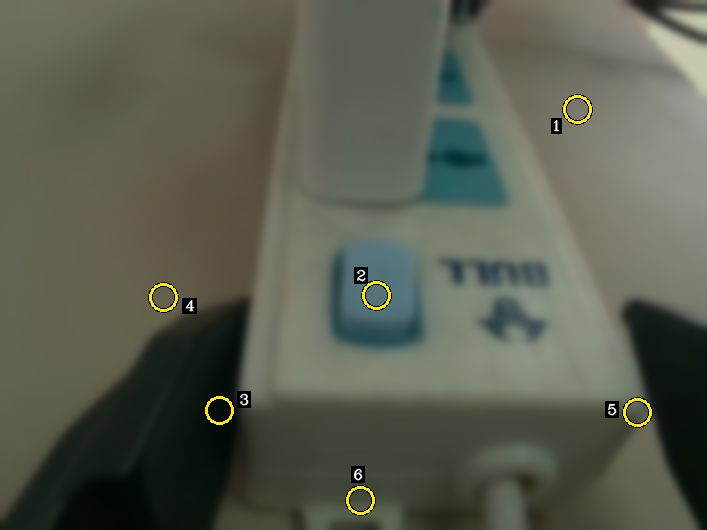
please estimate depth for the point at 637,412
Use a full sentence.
The distance between the camera and the point at 637,412 comes out to 3.2in.
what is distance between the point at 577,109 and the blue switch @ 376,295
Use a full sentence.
Measured in 3D, the distance from the point at 577,109 to the blue switch @ 376,295 is 6.9in.
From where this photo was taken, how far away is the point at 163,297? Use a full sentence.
The point at 163,297 appears at a camera distance of 4.9in.
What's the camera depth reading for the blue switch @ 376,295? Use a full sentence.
The blue switch @ 376,295 has a depth from the camera of 3.3in.
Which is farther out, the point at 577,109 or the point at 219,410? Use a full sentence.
Comparing the point at 577,109 with the point at 219,410, the object at greater depth is the point at 577,109.
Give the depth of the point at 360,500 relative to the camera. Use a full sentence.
Measured from the camera, the point at 360,500 is 3.6in away.
